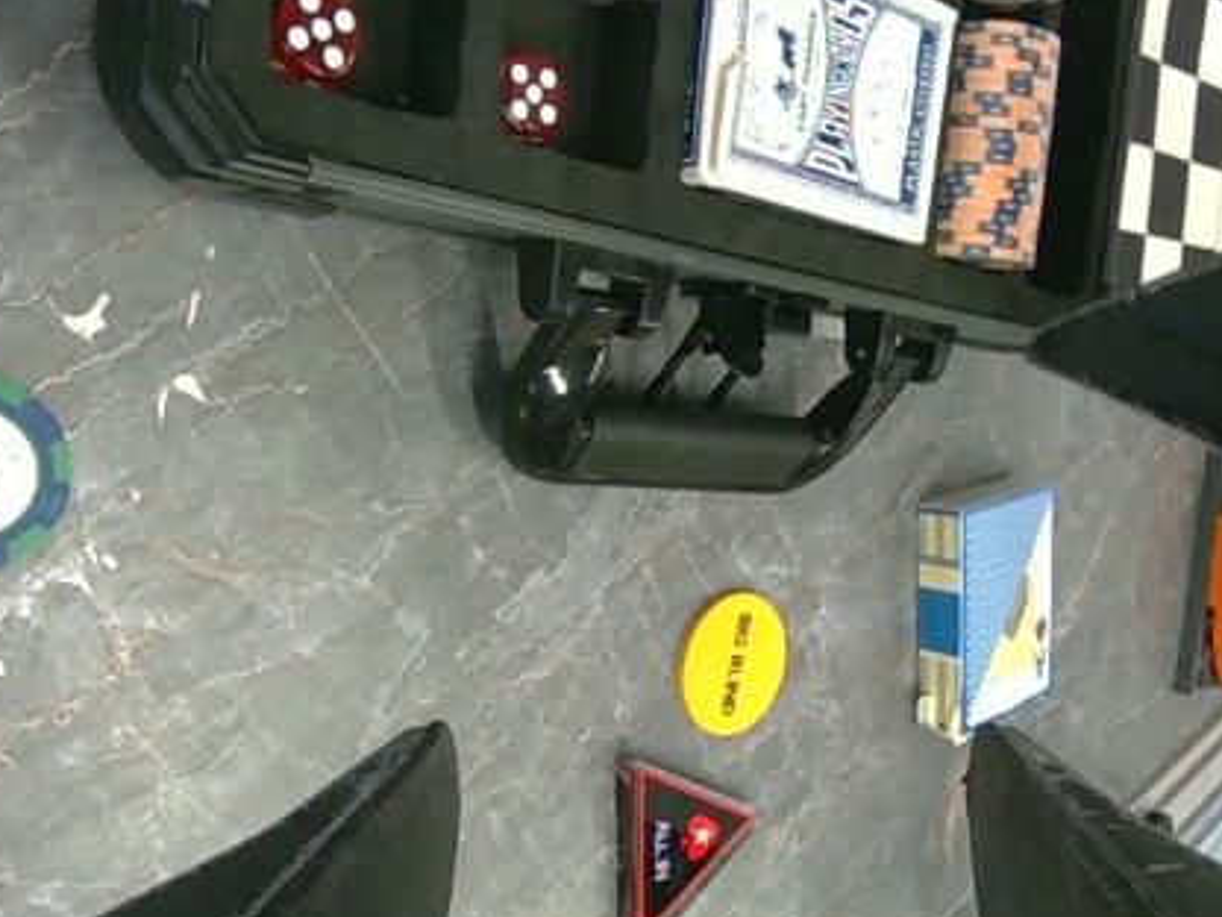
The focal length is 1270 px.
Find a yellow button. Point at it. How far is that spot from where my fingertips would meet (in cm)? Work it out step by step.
Where the fingertips would meet: pixel (711, 745), depth ≈ 14.9 cm
Yellow button: pixel (738, 633), depth ≈ 42.1 cm
Forward = object depth - fingertip depth = 42.1 - 14.9 = 27.2 cm
Right of the fingertips ≈ 0.5 cm
Down from the fingertips ≈ -0.3 cm
Distance = sqrt(forward^2 + right^2 + down^2) = sqrt(27.2^2 + 0.5^2 + (-0.3)^2) = 27.2 cm
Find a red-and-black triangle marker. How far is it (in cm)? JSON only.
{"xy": [685, 824], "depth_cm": 41.1}
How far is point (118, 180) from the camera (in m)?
0.267
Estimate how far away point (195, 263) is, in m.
0.281
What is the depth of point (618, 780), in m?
0.396
